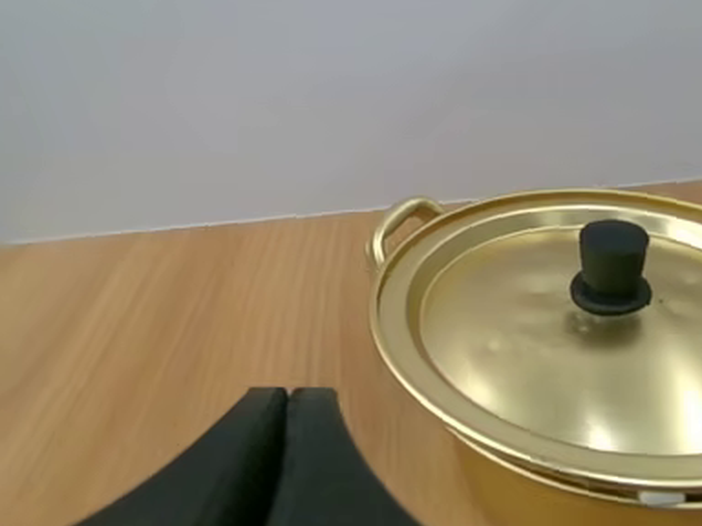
Input: What's the distance from my viewpoint to the surface at (529, 167)?
a) 482 mm
b) 1051 mm
Output: a) 482 mm
Input: Report the depth value at the surface at (666, 106).
a) 1735 mm
b) 453 mm
c) 231 mm
d) 887 mm
Output: b) 453 mm
Input: Pick the farther one: the surface at (11, 167) or the surface at (609, 508).
a) the surface at (609, 508)
b) the surface at (11, 167)
Output: b) the surface at (11, 167)
Input: If you stretched a string from the surface at (613, 179) straight to the surface at (11, 167), how long would it be?
a) 246 mm
b) 84 mm
c) 144 mm
d) 420 mm
Output: d) 420 mm
Input: Which object has the greater depth, the surface at (203, 369) or the surface at (613, 179)?
a) the surface at (203, 369)
b) the surface at (613, 179)
Output: b) the surface at (613, 179)
